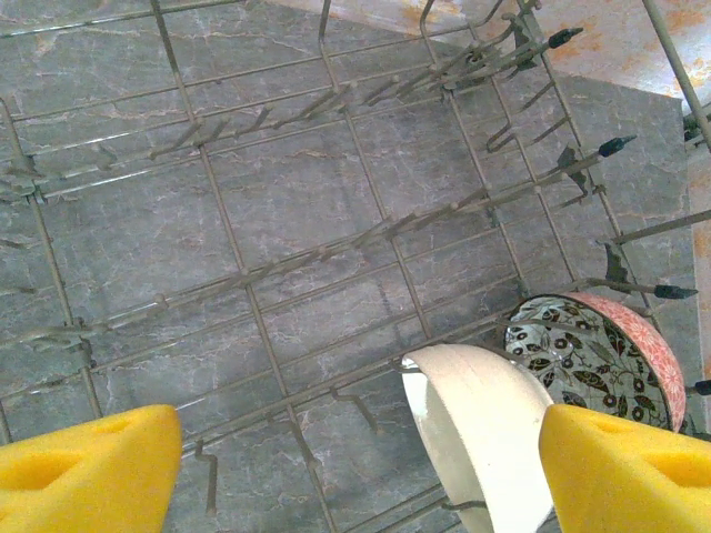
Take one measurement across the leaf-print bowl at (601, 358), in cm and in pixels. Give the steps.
True size ≈ 10.7 cm
Edge pixels: (506, 332), (681, 374)
Size in the image = √((681 − 506)² + (374 − 332)²) = 180 px
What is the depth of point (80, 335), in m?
0.286
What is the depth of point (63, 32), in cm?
33.4
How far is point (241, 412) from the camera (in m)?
0.311
